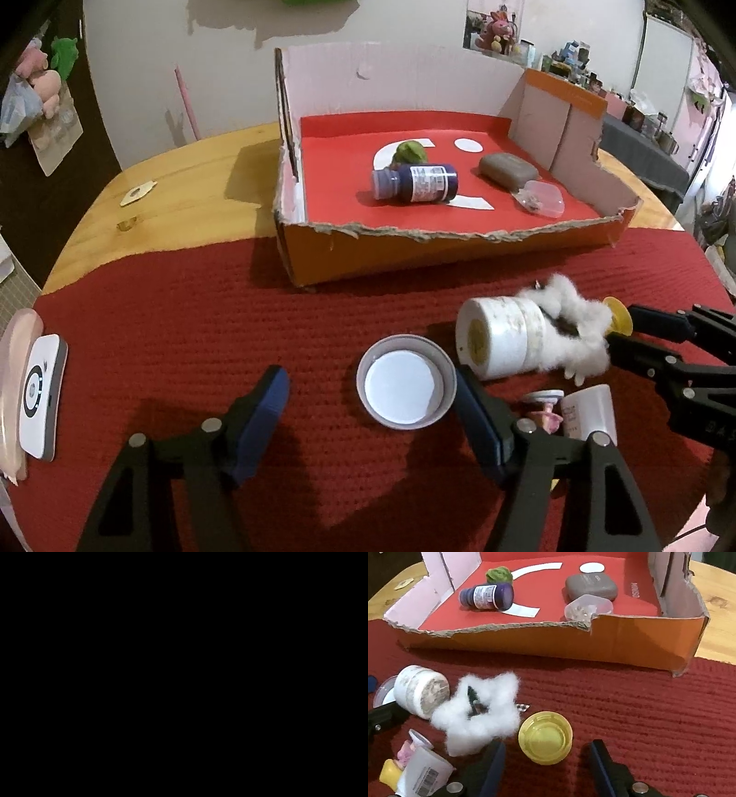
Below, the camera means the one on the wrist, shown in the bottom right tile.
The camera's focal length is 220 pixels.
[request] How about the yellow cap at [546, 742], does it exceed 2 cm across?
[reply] Yep.
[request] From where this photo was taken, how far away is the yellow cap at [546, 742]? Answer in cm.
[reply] Around 12 cm.
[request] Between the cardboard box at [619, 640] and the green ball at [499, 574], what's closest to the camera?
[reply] The cardboard box.
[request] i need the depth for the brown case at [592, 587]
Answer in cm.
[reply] Around 19 cm.
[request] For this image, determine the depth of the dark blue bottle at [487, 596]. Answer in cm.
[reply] Around 20 cm.
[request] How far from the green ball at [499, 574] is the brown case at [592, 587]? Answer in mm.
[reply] Around 99 mm.
